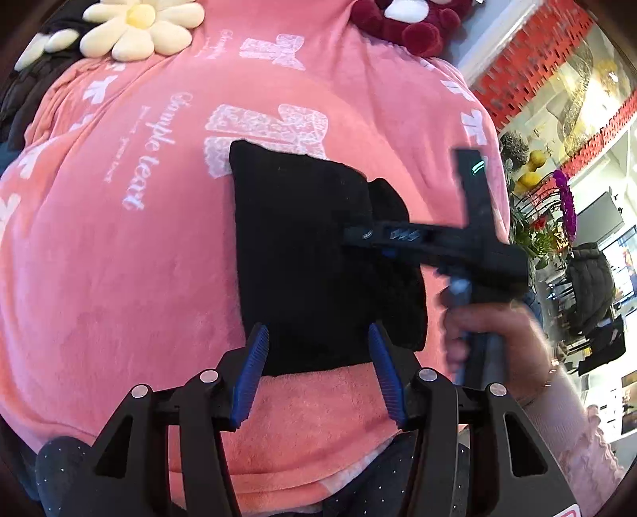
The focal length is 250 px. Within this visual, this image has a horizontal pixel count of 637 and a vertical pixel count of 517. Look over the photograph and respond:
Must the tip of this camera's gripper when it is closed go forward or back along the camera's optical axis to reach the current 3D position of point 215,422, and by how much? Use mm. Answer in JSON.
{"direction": "back", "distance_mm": 71}

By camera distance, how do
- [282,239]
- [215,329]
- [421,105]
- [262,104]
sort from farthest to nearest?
1. [421,105]
2. [262,104]
3. [282,239]
4. [215,329]

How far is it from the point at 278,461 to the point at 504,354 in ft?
0.715

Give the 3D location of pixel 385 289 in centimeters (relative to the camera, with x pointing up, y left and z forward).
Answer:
(-2.5, -7.0, 25.9)

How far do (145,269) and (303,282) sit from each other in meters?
0.158

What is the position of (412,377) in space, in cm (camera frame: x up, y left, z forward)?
(-4.0, -3.3, 7.8)

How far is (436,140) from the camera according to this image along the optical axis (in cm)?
51.5

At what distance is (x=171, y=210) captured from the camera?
0.731 ft

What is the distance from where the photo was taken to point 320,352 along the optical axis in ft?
0.730

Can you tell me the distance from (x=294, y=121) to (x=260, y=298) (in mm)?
321

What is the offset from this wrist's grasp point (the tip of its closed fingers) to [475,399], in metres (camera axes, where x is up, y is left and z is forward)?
(-0.013, -0.056, -0.064)

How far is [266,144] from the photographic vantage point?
318 millimetres

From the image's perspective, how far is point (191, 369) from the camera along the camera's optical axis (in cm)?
18.4

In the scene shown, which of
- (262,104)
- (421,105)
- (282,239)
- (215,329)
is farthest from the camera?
(421,105)

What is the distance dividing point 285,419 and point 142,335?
0.508 feet

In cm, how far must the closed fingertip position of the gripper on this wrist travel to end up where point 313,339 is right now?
9.7

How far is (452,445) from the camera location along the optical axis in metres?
0.045

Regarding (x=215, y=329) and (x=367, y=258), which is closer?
(x=215, y=329)

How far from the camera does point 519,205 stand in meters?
1.227

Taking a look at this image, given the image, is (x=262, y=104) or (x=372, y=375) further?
(x=262, y=104)

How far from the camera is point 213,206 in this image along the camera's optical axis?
0.795ft

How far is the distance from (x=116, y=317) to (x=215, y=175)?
192 millimetres

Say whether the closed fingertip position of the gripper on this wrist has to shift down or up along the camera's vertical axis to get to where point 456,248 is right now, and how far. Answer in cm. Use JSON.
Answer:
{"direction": "up", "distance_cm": 4.6}

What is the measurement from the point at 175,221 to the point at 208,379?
0.204 metres

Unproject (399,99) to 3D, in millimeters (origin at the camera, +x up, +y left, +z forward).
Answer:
(467, -220, 549)

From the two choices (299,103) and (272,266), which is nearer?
(272,266)

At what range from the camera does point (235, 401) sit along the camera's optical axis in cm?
6.9
